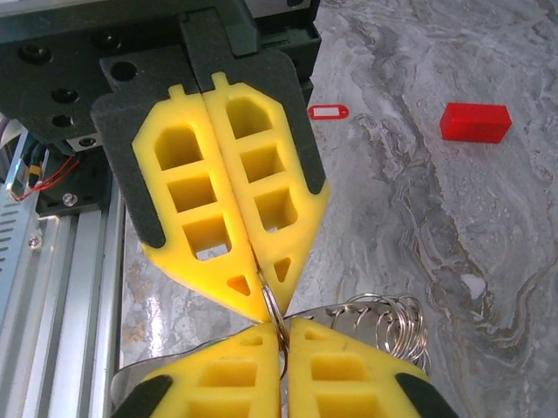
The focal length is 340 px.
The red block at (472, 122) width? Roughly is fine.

4 centimetres

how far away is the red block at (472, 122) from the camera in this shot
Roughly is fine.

35 centimetres

